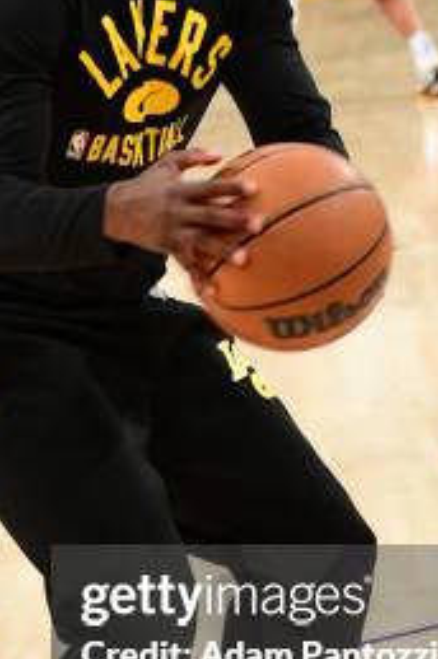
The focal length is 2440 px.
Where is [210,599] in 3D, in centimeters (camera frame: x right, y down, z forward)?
(-2, 52, 473)

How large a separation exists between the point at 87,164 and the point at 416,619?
6.42 feet

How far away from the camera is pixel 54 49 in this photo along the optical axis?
3337 mm

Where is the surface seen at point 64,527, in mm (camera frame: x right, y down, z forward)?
(-212, 274, 3347)

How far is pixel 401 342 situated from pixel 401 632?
8.00ft

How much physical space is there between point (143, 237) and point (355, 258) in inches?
15.5

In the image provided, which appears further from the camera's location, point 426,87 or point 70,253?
point 426,87

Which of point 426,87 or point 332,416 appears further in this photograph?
point 426,87

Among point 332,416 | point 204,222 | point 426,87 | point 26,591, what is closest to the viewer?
point 204,222

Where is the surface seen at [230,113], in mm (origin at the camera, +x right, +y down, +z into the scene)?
(56, -1067, 12018)

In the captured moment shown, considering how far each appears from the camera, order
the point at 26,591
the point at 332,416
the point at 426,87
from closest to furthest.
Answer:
the point at 26,591, the point at 332,416, the point at 426,87

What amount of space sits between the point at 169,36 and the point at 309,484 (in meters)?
0.68

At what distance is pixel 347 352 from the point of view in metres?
7.40

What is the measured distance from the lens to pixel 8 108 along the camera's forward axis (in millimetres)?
3265

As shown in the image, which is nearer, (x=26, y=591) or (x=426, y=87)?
(x=26, y=591)

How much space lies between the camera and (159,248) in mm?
3106

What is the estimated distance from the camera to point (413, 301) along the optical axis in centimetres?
792

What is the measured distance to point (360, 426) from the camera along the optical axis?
665 cm

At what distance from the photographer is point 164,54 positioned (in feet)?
11.4

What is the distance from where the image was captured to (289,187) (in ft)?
10.9

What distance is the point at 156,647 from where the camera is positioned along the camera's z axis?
341 cm

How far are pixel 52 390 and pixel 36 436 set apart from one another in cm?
8

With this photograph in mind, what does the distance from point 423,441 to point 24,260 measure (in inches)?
132
